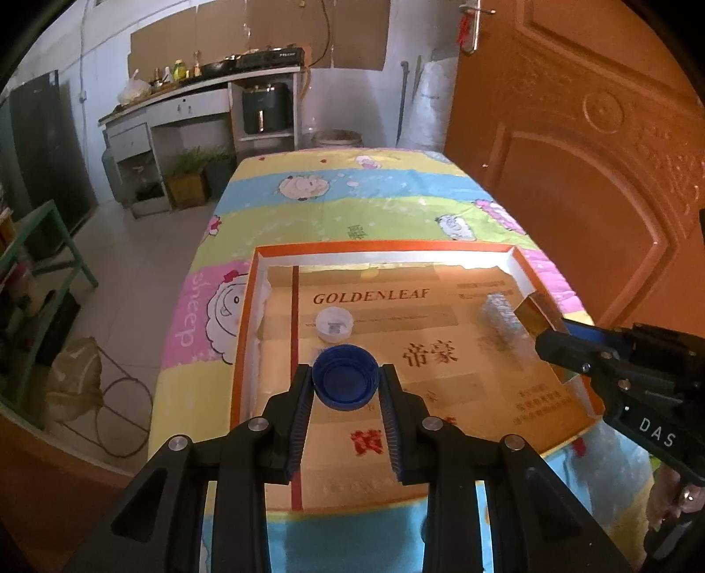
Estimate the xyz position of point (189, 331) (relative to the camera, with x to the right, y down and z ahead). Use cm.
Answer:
(-15.4, 2.8, 23.0)

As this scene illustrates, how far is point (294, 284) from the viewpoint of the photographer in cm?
26.6

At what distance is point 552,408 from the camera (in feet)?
0.574

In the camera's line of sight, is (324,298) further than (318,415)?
Yes

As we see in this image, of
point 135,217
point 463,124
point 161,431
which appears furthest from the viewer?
point 135,217

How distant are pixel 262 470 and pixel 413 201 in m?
0.414

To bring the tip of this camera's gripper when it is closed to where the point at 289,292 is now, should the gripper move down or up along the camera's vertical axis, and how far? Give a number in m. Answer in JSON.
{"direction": "up", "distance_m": 0.043}

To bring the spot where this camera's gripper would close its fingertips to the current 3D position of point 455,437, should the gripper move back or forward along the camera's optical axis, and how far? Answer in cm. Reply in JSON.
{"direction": "back", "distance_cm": 6.4}

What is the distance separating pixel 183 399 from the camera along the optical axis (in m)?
0.184

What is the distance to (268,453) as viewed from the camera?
0.219 feet

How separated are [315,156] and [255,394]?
518mm

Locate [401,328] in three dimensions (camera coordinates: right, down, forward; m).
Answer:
(0.047, 0.024, 0.237)

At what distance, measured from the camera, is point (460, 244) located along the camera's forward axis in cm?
28.1

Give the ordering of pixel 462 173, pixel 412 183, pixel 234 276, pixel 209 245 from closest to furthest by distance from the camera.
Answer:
pixel 234 276, pixel 209 245, pixel 412 183, pixel 462 173

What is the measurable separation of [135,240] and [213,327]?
155.4 centimetres

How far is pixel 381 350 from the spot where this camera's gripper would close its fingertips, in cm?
9.5

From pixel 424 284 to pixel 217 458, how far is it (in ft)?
0.823

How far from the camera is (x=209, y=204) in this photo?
142.7 cm

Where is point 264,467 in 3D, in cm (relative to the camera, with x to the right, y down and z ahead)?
(-2.3, 4.5, 6.1)

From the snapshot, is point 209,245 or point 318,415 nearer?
point 318,415

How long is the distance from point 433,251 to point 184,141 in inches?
71.28

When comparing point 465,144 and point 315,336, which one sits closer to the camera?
point 315,336

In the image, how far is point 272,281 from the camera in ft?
0.873

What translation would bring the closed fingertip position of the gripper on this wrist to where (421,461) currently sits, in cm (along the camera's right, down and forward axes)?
(2.0, 0.9, -6.7)

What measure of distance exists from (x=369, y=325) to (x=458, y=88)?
728mm

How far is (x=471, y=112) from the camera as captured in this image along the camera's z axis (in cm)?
53.4

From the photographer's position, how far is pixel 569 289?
29.1 cm
